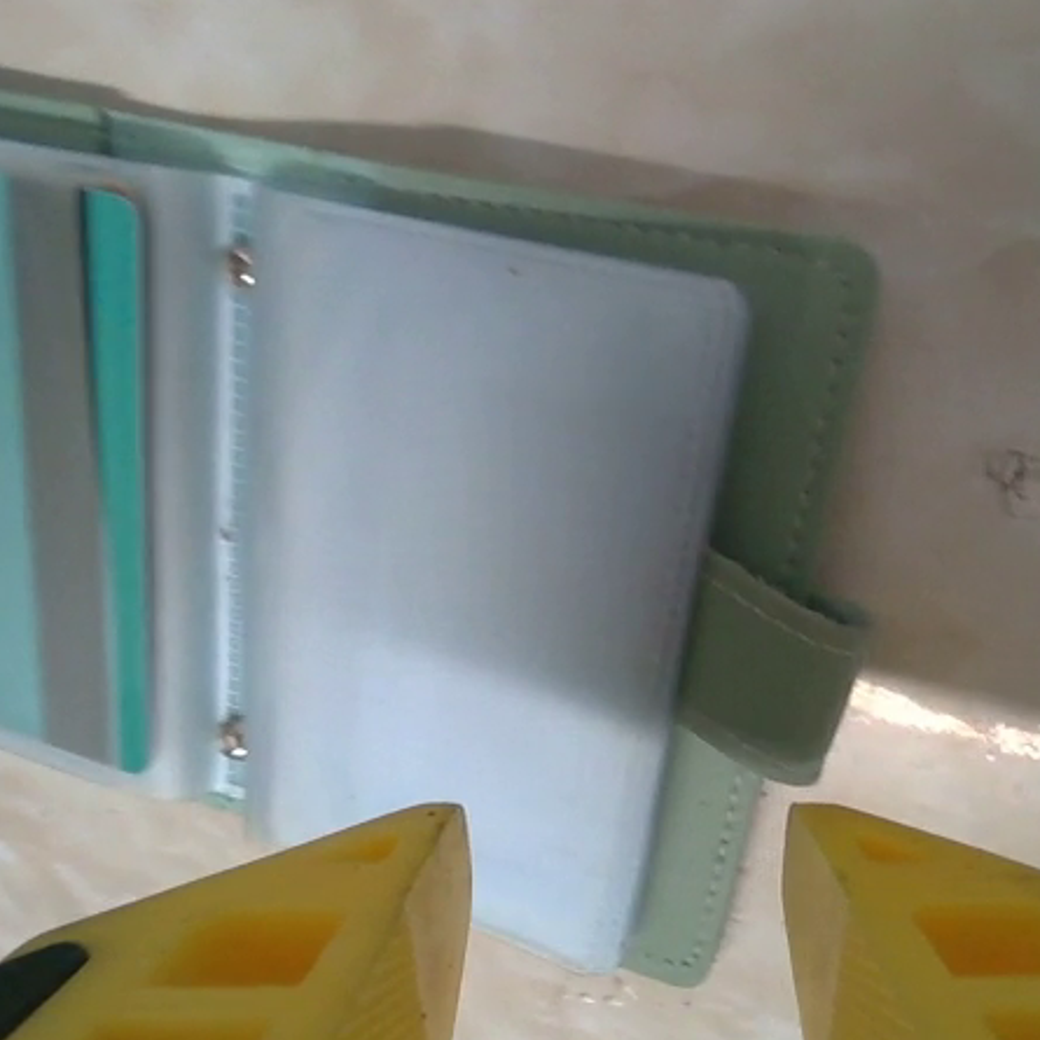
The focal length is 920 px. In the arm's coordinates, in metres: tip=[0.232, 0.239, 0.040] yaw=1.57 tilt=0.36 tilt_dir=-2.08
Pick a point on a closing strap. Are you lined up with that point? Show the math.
Closing strap: pixel (774, 660)
Where the gripper would land: (680, 741)
Error right in the picture ≈ 0.011 m
Error up in the picture ≈ 0.014 m
Picture right, in the arm's axes = (cos(yaw), sin(yaw)) = (cos(1.57), sin(1.57)) = (0.001, 1.000)
Picture up, in the arm's axes = (-sin(yaw), cos(yaw)) = (-1.000, 0.001)
Move = error right × picture right + error up × picture up = 0.011 × (0.001, 1.000) + 0.014 × (-1.000, 0.001) = (-0.014, 0.011) m
New position = tip + move = (0.232, 0.239) + (-0.014, 0.011) = (0.218, 0.250) m
Length of the move = √((-0.014)² + 0.011²) = 0.018 m
Lined up (within 0.02 m)? 0.018 < 0.02, so yes
